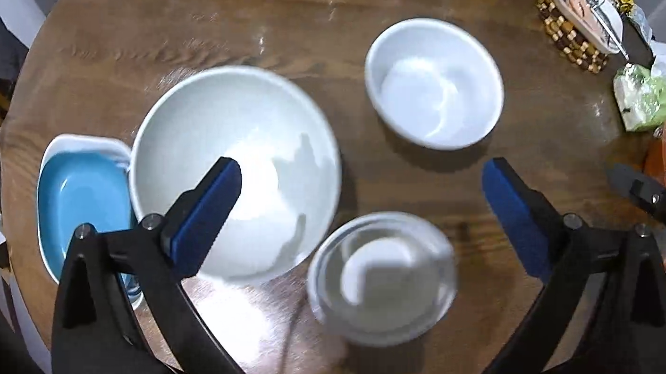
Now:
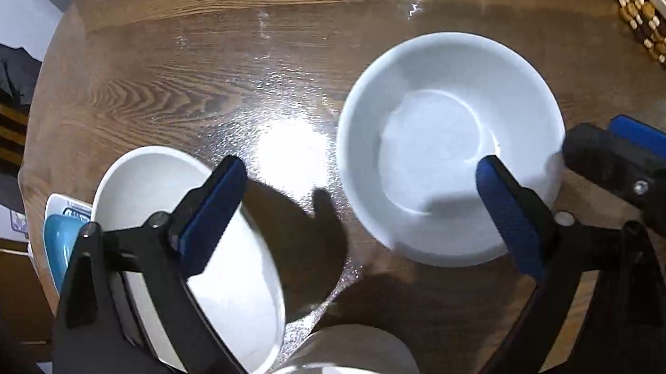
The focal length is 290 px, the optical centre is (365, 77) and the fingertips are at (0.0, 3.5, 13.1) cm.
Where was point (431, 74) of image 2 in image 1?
[418, 47]
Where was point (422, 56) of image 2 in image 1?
[412, 33]
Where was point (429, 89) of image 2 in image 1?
[412, 59]
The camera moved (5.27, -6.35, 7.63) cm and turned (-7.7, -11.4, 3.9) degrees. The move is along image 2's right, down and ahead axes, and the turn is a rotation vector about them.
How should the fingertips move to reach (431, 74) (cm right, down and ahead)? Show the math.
Same point in image 1: (418, 47)
Lens distortion: small
With the camera's turn undone = (418, 47) rotated by (7.7, 11.4, -3.9) degrees = (479, -2)
Shift in y = -2 - 74 = -76 px
Pixels from centre = -2 - 77 = -79 px
Depth = (focal length * move down - pixels from centre * move ahead) / shift = (290 * (-6.35) - (-79) * 7.63) / (-76) = (-1841.5 - (-602.77)) / (-76) = -1238.73 / (-76) = 16.3 cm
Right of the camera = (x - centre x) * depth / focal length = (431 - 365) * 16.3 / 290 = 3.7 cm
Down from the camera = (y - centre y) * depth / focal length = (74 - 77) * 16.3 / 290 = -0.2 cm
Offset = (right, down, depth) - fingertips = (3.7, -0.2, 16.3) - (0.0, 3.5, 13.1) = (3.7, -3.7, 3.2) cm
If I closed now, would that point be between the fingertips? no
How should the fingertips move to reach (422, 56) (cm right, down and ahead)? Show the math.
Same point in image 1: (412, 33)
Lens distortion: small
With the camera's turn undone = (412, 33) rotated by (7.7, 11.4, -3.9) degrees = (472, -17)
Shift in y = -17 - 56 = -73 px
Pixels from centre = -17 - 77 = -94 px
Depth = (focal length * move down - pixels from centre * move ahead) / shift = (290 * (-6.35) - (-94) * 7.63) / (-73) = (-1841.5 - (-717.22)) / (-73) = -1124.28 / (-73) = 15.4 cm
Right of the camera = (x - centre x) * depth / focal length = (422 - 365) * 15.4 / 290 = 3.0 cm
Down from the camera = (y - centre y) * depth / focal length = (56 - 77) * 15.4 / 290 = -1.1 cm
Offset = (right, down, depth) - fingertips = (3.0, -1.1, 15.4) - (0.0, 3.5, 13.1) = (3.0, -4.6, 2.3) cm
If I closed now, would that point be between the fingertips? no
